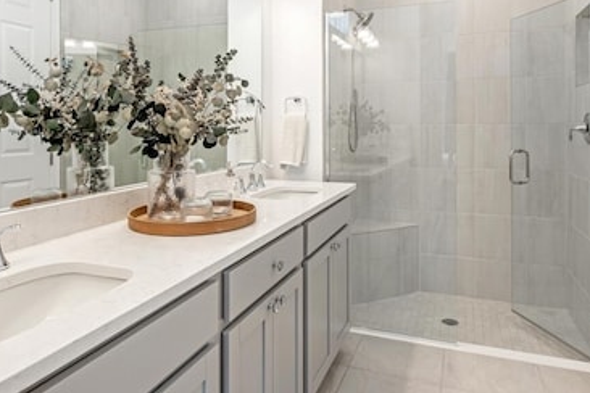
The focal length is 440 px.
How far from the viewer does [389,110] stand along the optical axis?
2914mm

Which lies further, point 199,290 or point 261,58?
point 261,58

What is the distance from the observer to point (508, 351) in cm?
241

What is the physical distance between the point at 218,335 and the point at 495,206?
2.61 m

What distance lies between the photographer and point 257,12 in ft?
7.97

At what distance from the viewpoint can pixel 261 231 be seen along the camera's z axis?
1358mm

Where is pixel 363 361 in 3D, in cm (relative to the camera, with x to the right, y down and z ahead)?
(36, 86, 234)

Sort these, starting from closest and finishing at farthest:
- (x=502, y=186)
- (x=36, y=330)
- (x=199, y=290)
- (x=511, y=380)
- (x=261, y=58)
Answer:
(x=36, y=330) → (x=199, y=290) → (x=511, y=380) → (x=261, y=58) → (x=502, y=186)

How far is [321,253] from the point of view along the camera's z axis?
185cm

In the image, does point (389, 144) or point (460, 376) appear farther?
point (389, 144)

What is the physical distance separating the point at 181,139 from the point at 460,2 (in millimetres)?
2623

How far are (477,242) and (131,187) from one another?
2.51 metres

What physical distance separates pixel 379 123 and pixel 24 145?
2183mm

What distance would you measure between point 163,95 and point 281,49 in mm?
1417

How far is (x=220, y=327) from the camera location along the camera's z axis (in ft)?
3.67

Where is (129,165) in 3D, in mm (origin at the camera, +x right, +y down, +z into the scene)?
(-603, -120, 1609)

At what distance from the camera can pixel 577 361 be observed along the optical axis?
2282 millimetres

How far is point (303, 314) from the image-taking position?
1.68 meters

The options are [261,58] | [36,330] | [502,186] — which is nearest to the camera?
[36,330]

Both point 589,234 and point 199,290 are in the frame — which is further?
point 589,234

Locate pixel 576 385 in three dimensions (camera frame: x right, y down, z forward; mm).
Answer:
(1322, 881, 2076)

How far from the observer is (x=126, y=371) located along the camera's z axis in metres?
0.81

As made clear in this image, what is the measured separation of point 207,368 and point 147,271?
274 millimetres
